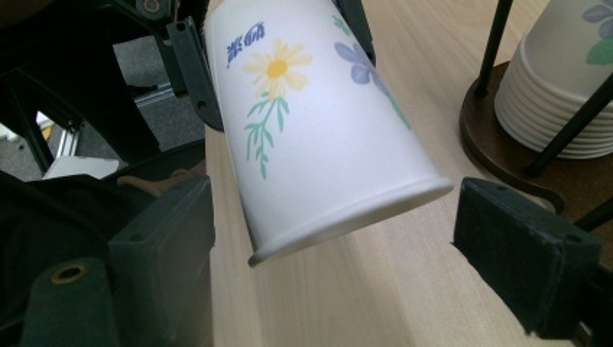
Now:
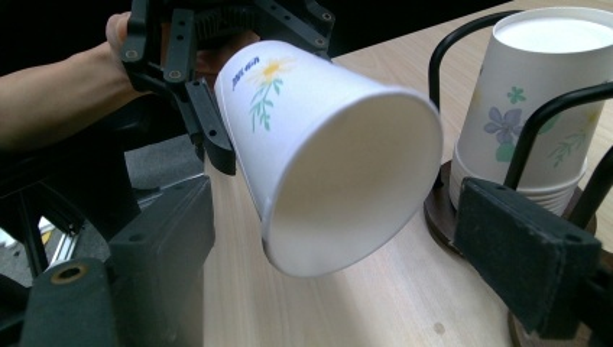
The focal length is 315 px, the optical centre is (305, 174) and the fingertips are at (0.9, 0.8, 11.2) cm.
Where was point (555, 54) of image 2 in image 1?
out of view
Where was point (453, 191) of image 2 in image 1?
[502, 102]
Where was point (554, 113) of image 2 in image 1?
out of view
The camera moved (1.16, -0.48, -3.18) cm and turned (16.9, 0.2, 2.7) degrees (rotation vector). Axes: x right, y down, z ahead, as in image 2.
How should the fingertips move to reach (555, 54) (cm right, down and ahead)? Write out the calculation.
In image 1: out of view, so can't triangulate
Depth ≈ 13.5 cm
Right of the camera ≈ 10.9 cm
Down from the camera ≈ -5.2 cm
Offset = (right, down, depth) - fingertips = (10.9, -5.2, 13.5) - (0.9, 0.8, 11.2) = (10.0, -6.0, 2.3) cm
Would closing now pinch that exact spot? no
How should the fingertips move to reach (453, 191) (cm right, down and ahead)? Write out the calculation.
In image 1: (502, 102)
Lens distortion: small
With the camera's turn undone = (502, 102) rotated by (-16.9, -0.2, -2.7) degrees = (494, 187)
Parallax in x = 494 - 453 = 41 px
Pixels from centre = 494 - 305 = 189 px
Depth = (focal length * move right - pixels from centre * move ahead) / parallax = (315 * 1.16 - 189 * (-3.18)) / 41 = (365.4 - (-601.02)) / 41 = 966.42 / 41 = 23.6 cm
Right of the camera = (x - centre x) * depth / focal length = (453 - 305) * 23.6 / 315 = 11.1 cm
Down from the camera = (y - centre y) * depth / focal length = (191 - 174) * 23.6 / 315 = 1.3 cm
Offset = (right, down, depth) - fingertips = (11.1, 1.3, 23.6) - (0.9, 0.8, 11.2) = (10.2, 0.5, 12.4) cm
Would closing now pinch that exact spot? no
